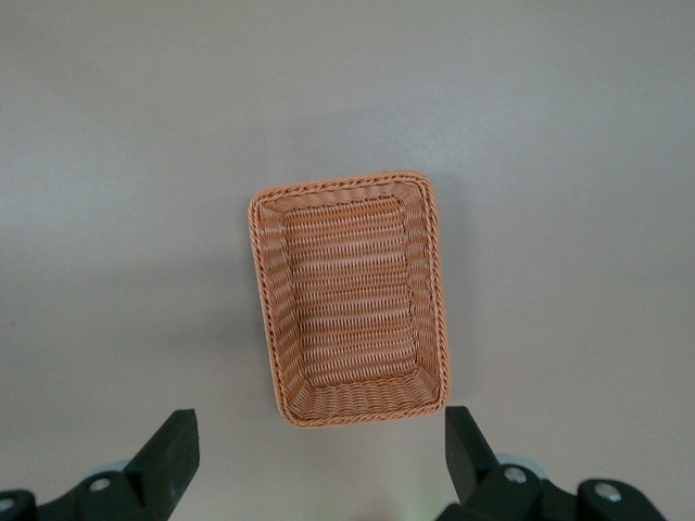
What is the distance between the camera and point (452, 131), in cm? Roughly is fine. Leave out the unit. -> 58
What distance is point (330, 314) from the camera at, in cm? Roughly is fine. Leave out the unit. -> 62
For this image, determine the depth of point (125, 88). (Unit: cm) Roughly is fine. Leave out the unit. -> 58
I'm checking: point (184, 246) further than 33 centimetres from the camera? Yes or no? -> yes
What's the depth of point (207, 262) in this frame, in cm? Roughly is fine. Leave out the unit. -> 61
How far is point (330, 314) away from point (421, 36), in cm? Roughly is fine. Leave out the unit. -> 40
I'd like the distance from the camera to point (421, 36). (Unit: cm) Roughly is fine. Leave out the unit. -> 56
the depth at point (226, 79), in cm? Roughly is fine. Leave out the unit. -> 57
